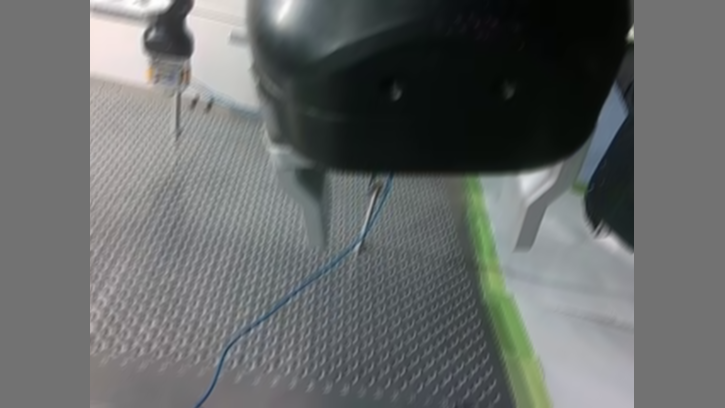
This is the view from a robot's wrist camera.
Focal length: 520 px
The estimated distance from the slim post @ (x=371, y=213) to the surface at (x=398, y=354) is 22 centimeters.
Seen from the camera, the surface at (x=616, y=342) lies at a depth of 77 centimeters.
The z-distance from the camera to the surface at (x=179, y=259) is 70 centimeters.
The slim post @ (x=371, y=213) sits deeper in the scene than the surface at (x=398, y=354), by 12 centimeters.
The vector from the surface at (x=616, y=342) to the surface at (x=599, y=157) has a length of 66 centimeters.
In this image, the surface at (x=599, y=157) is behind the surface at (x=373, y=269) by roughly 53 centimeters.
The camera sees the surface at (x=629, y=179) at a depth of 103 centimeters.
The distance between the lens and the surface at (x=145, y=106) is 101 centimeters.
